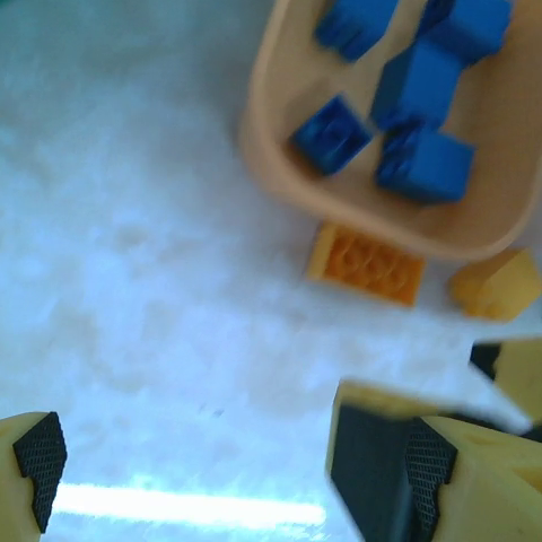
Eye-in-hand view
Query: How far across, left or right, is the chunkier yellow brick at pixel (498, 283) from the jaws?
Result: Right: 16.0 cm
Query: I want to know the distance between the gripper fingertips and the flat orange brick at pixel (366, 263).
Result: Roughly 18.3 cm
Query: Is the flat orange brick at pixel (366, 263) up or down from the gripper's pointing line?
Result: Down
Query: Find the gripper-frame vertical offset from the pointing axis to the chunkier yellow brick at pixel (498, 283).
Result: Down: 5.1 cm
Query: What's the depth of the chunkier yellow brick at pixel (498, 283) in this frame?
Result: Roughly 26.8 cm
